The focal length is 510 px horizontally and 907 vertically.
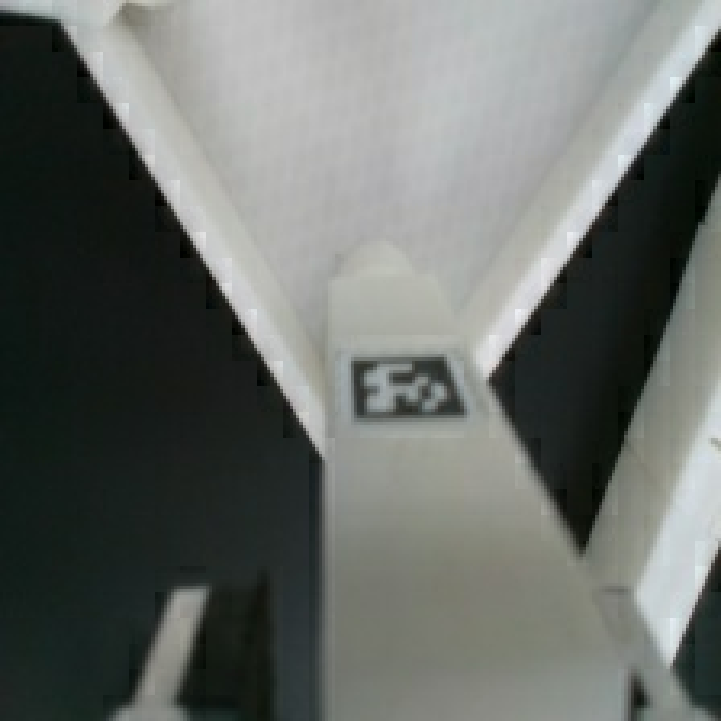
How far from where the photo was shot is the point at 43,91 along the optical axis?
16.4 cm

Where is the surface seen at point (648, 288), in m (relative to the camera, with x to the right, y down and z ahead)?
(0.102, -0.014, 0.185)

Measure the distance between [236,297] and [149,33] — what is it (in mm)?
57

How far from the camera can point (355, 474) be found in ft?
0.241

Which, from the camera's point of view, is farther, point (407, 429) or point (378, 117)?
point (378, 117)

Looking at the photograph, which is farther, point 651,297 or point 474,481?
point 651,297

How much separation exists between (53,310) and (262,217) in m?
0.075

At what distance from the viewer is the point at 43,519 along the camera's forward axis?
0.189 meters

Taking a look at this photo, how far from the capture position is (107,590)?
195mm

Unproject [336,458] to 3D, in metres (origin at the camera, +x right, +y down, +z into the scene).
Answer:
(-0.004, 0.009, 0.077)

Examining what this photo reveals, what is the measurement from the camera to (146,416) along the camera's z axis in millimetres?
184

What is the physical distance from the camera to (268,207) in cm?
17.2

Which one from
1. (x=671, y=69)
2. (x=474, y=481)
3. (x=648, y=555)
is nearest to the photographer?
(x=474, y=481)

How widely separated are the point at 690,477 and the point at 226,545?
164 mm

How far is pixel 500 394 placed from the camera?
19.0 cm

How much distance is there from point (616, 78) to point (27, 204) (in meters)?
0.197

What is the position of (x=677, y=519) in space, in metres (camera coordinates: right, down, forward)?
(0.105, 0.031, 0.172)

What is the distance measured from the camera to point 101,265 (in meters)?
0.175

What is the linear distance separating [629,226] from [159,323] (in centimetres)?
16.7

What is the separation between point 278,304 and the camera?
165 mm

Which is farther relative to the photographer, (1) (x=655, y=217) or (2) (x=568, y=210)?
(1) (x=655, y=217)

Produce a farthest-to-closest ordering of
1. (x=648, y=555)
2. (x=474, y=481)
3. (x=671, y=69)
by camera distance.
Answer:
(x=648, y=555)
(x=671, y=69)
(x=474, y=481)

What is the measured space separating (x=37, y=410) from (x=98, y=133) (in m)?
0.062
